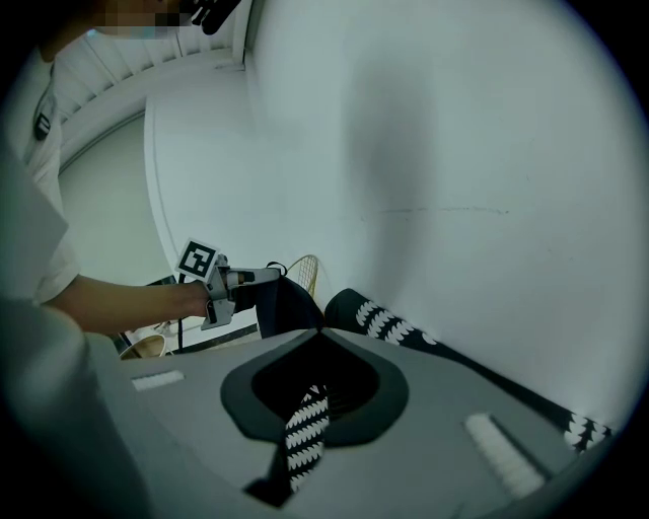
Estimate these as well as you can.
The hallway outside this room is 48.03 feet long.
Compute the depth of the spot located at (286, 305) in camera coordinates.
About 12.6 inches.

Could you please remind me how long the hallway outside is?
The hallway outside is 48.03 feet long.

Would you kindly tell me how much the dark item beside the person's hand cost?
I'm sorry, but I can't tell its price from the photo.

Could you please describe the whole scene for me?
This is a wide-angle view of a pale room with a large plain wall on the right, which has a soft shadow and a thin line on it. On the left, a person in a light short-sleeved top reaches out with a device at their hand, next to a dark item. A smooth grey surface fills the lower part, with black parts and white zigzag-like patterns around it.

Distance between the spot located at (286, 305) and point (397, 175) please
About 14.7 inches.

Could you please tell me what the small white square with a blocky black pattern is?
A printed marker tag

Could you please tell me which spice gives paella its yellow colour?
Saffron

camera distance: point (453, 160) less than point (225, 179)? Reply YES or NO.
YES.

